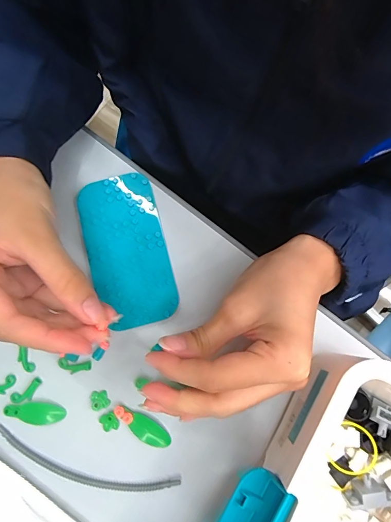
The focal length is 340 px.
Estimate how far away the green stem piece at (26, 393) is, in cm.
26.2
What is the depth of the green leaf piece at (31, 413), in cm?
25.9
